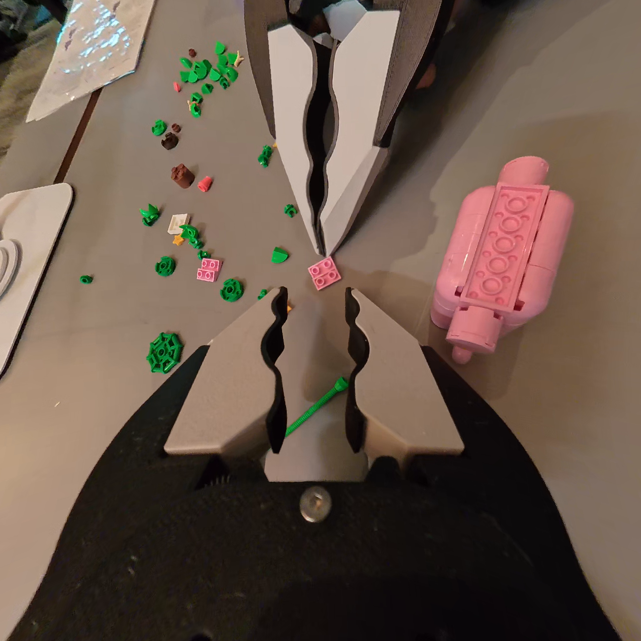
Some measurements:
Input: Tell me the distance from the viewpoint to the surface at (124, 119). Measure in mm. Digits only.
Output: 300
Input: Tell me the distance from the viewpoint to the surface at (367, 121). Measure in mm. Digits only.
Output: 115
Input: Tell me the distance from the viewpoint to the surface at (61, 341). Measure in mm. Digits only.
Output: 235
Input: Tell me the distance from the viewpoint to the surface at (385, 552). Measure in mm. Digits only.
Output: 44
